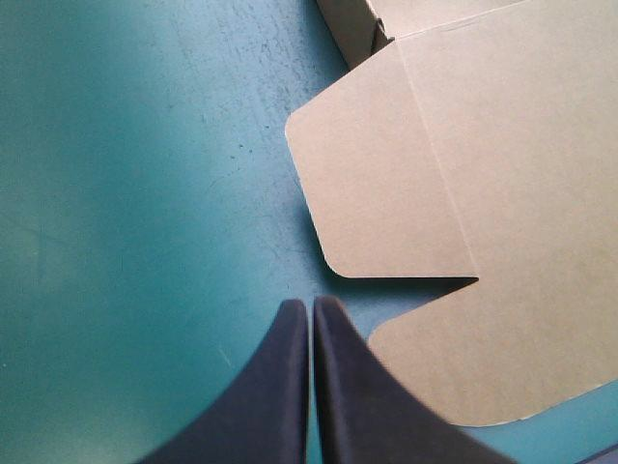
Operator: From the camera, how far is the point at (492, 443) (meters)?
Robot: 0.329 meters.
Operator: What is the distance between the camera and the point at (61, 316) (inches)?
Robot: 14.5 inches.
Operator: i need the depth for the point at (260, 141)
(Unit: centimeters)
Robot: 42.6 centimeters.
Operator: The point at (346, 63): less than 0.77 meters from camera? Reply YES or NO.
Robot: YES.
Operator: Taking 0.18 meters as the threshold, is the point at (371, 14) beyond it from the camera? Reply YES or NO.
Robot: YES.
